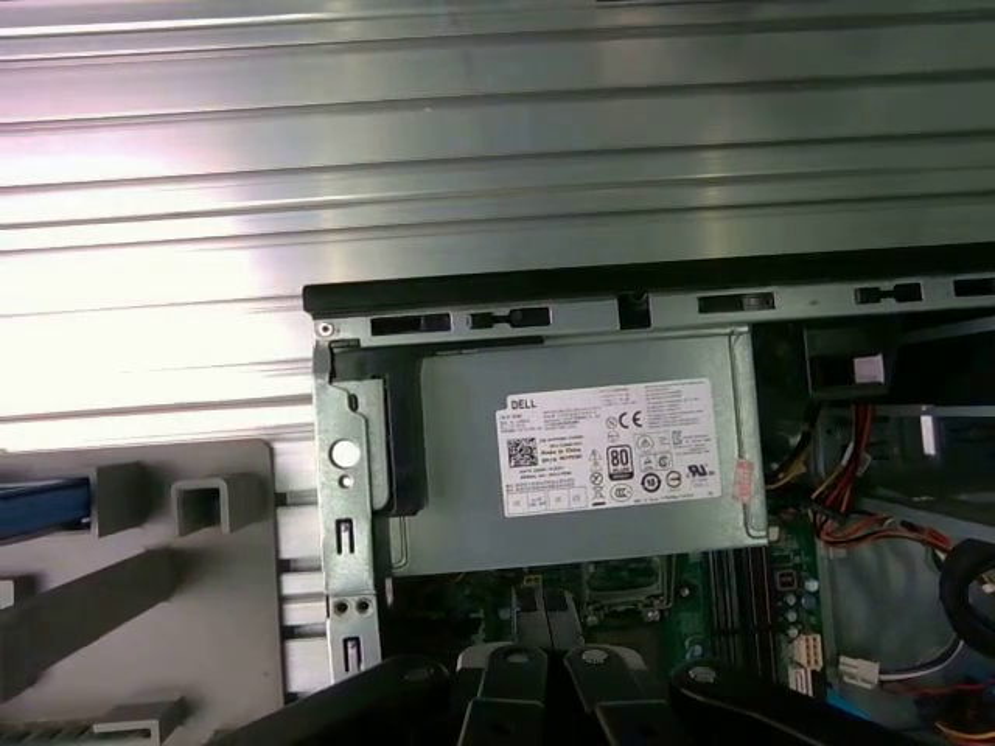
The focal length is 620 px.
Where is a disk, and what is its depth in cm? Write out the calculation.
Position in the image: (45, 507)
Opposite edges: (43, 482), (48, 533)
Size in the image = sqrt((48 - 43)**2 + (533 - 482)**2) = 51 px
Physical size ~ 2.5 cm
Depth = focal length * physical size / size in the image = 620 * 2.5 / 51 = 30.4 cm
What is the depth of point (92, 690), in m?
0.354
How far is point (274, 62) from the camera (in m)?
0.382
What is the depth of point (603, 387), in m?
0.218
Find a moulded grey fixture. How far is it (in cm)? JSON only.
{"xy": [188, 623], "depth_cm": 36.0}
